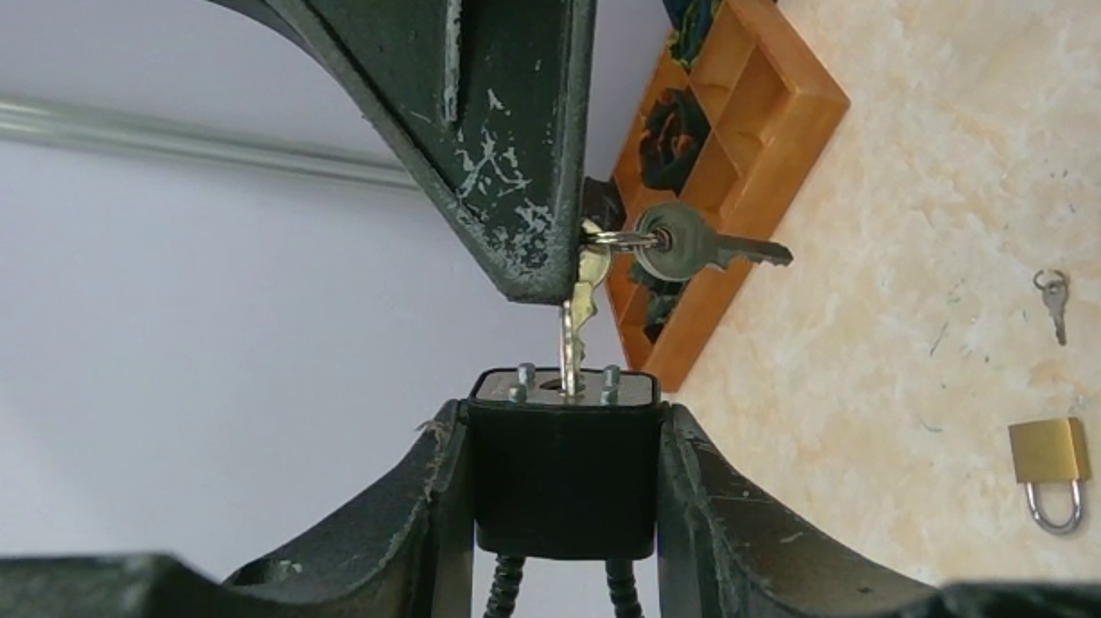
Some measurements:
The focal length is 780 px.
grip width for the brass padlock near (1048, 441)	34 millimetres
length (the brass padlock near (1048, 441))	58 millimetres
the silver key near (1053, 284) distance to camera	410 millimetres
